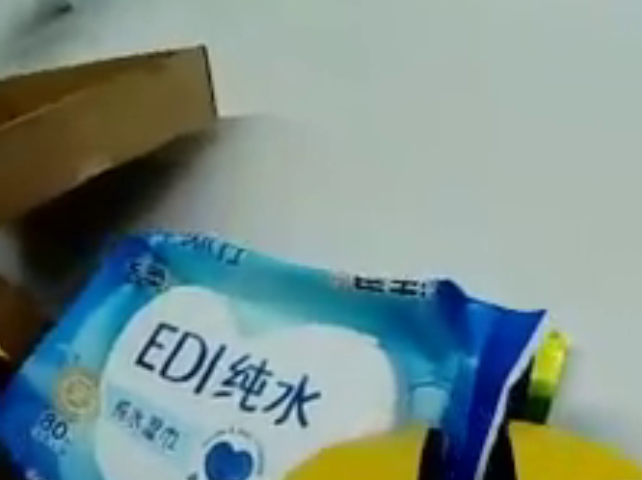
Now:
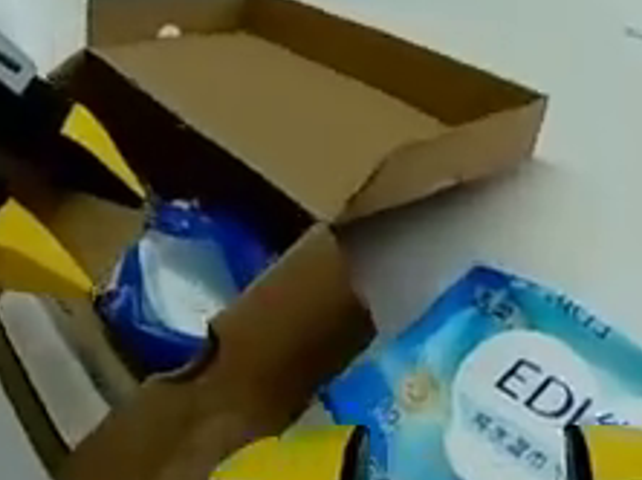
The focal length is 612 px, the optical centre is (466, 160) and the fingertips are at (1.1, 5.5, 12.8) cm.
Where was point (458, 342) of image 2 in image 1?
[111, 326]
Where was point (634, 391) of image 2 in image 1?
[283, 317]
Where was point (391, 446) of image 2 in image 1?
[65, 463]
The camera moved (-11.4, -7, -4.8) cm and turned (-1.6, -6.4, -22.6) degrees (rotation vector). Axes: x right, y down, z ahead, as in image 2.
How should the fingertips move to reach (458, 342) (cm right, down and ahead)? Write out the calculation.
Match in image 1: (111, 326)
Lens distortion: too large to triangulate
Depth by eye ≈ 24.7 cm
Right of the camera ≈ -0.3 cm
Down from the camera ≈ 7.6 cm
Offset = (right, down, depth) − fingertips = (-0.3, 7.6, 24.7) − (1.1, 5.5, 12.8) = (-1.4, 2.1, 11.9) cm
Between the fingers? no
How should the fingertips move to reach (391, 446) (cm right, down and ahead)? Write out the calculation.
Match in image 1: (65, 463)
Lens distortion: too large to triangulate
Depth by eye ≈ 21.5 cm
Right of the camera ≈ -2.8 cm
Down from the camera ≈ 11.0 cm
Offset = (right, down, depth) − fingertips = (-2.8, 11.0, 21.5) − (1.1, 5.5, 12.8) = (-3.9, 5.5, 8.7) cm
Between the fingers? no
